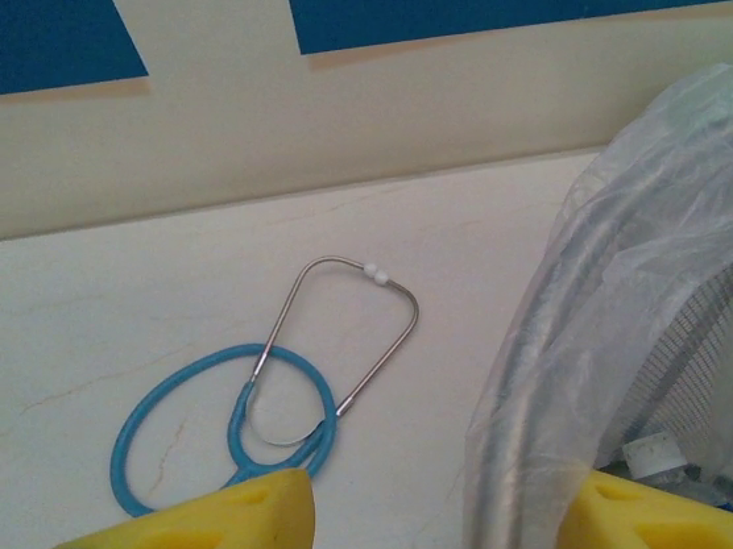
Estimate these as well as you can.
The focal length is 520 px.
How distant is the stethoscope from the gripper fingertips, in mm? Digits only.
294
